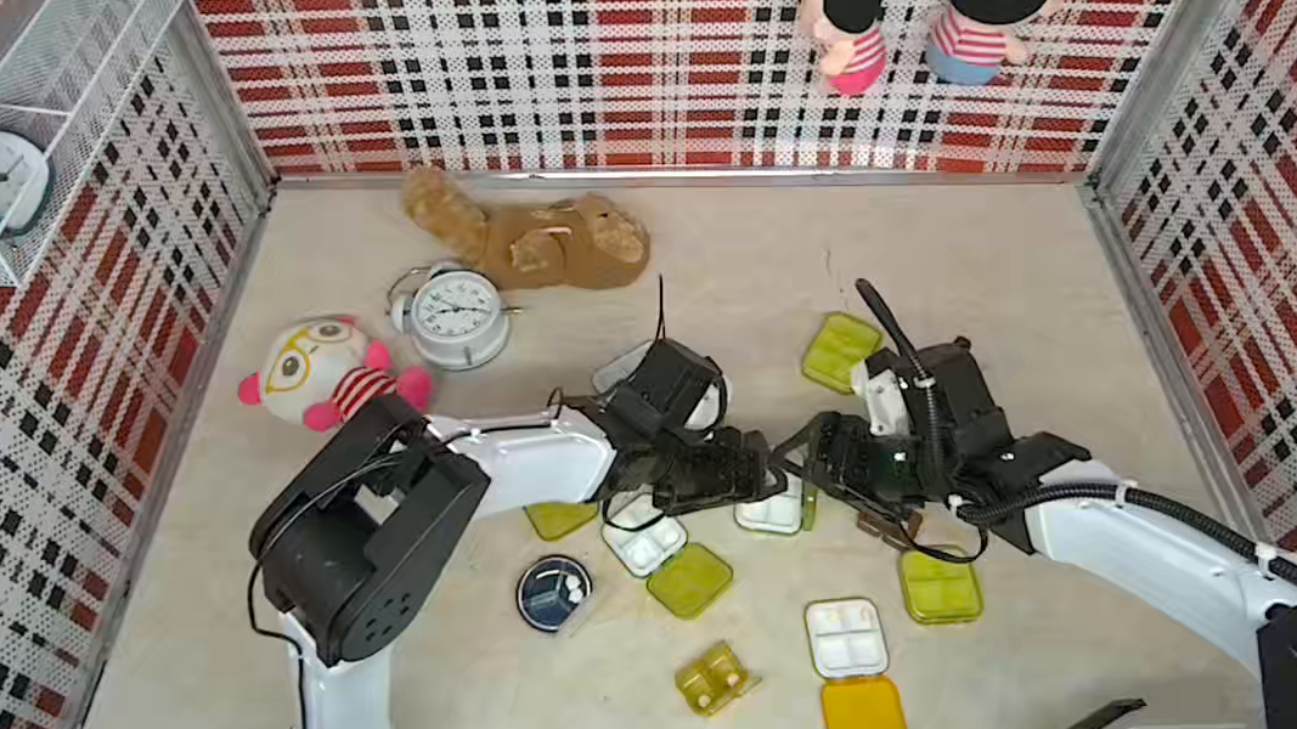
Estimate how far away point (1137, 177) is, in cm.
121.2
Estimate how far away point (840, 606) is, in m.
0.857
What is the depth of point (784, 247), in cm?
116.0
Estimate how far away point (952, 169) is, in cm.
126.2
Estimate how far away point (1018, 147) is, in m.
1.251
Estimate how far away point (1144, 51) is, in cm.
111.5
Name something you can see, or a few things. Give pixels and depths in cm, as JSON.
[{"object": "round dark blue tin", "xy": [554, 593], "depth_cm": 86.8}, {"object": "yellow pillbox open", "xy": [851, 654], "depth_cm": 83.5}, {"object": "silver alarm clock", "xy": [455, 316], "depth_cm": 104.7}, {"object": "brown plush bear", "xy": [590, 243], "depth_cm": 103.9}, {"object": "teal alarm clock", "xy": [3, 179], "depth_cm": 66.0}, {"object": "white wire shelf basket", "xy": [66, 79], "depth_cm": 81.0}]
